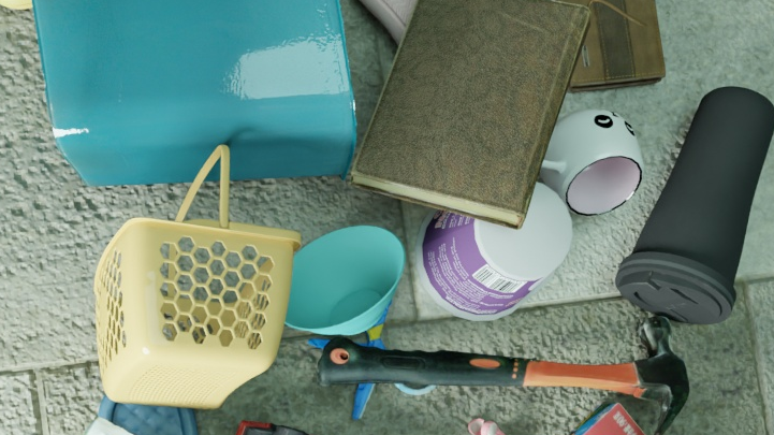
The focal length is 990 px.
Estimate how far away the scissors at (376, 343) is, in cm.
87.6
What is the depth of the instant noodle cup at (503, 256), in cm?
85.1
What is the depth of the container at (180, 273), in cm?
75.0
